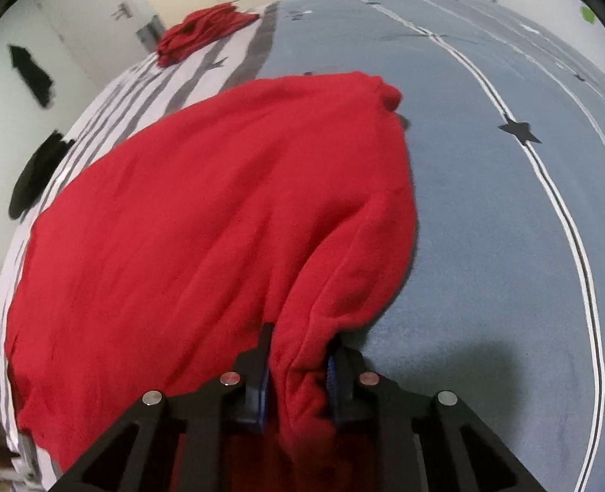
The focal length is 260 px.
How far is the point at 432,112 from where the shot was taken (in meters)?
0.160

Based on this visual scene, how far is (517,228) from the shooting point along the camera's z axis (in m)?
0.109

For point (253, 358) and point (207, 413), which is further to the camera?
point (253, 358)

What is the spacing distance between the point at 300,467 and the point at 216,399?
0.045 meters

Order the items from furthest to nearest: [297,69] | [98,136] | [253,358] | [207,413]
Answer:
[98,136]
[297,69]
[253,358]
[207,413]

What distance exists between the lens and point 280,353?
0.087 metres

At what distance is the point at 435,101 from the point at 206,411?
23.9cm

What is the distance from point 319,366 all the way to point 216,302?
0.051 meters

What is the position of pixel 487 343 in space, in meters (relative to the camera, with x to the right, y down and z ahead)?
(0.084, 0.043, 0.088)

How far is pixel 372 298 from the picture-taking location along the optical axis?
0.098 m

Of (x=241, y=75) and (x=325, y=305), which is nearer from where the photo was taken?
(x=325, y=305)

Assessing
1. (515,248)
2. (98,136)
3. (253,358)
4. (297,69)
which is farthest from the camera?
(98,136)

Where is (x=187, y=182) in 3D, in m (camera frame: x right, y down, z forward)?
(-0.072, -0.041, 0.148)

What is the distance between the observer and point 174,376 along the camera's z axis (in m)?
0.096

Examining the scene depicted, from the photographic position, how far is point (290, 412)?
0.255 feet

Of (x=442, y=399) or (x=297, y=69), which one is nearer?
(x=442, y=399)

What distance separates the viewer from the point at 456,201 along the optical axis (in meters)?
0.124

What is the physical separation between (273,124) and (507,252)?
15.4cm

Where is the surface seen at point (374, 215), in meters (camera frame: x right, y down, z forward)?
(0.030, -0.013, 0.104)

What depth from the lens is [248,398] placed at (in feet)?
0.225

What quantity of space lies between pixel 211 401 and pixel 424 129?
193 mm

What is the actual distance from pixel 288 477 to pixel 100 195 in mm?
255

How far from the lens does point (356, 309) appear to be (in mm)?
95
